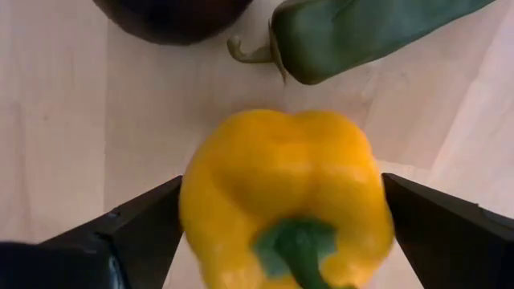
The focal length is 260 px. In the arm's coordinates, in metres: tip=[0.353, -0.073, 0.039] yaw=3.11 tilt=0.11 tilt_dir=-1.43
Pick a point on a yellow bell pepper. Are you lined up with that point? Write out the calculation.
Yellow bell pepper: at (286, 189)
Going straight down, the gripper lands at: (282, 189)
Gap right in the picture ≈ -0.001 m
Gap up in the picture ≈ 0.014 m
Picture right, in the arm's axes = (cos(yaw), sin(yaw)) = (cos(3.11), sin(3.11)) = (-1.000, 0.032)
Picture up, in the arm's axes = (-sin(yaw), cos(yaw)) = (-0.032, -1.000)
Move = gap right × picture right + gap up × picture up = -0.001 × (-1.000, 0.032) + 0.014 × (-0.032, -1.000) = (0.001, -0.014) m
Target = tip + move = (0.353, -0.073) + (0.001, -0.014) = (0.354, -0.087) m
Distance to move = √(0.001² + (-0.014)²) = 0.014 m
Lined up (within 0.02 m)? 0.014 < 0.02, so yes
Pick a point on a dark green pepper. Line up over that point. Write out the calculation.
Dark green pepper: at (369, 32)
Going straight down, the gripper lands at: (282, 189)
Gap right in the picture ≈ 0.031 m
Gap up in the picture ≈ 0.062 m
Picture right, in the arm's axes = (cos(yaw), sin(yaw)) = (cos(3.11), sin(3.11)) = (-1.000, 0.032)
Picture up, in the arm's axes = (-sin(yaw), cos(yaw)) = (-0.032, -1.000)
Move = gap right × picture right + gap up × picture up = 0.031 × (-1.000, 0.032) + 0.062 × (-0.032, -1.000) = (-0.033, -0.061) m
Target = tip + move = (0.353, -0.073) + (-0.033, -0.061) = (0.320, -0.134) m
Distance to move = √((-0.033)² + (-0.061)²) = 0.069 m
Lined up to begin with (within 0.02 m)? 0.069 ≥ 0.02, so no
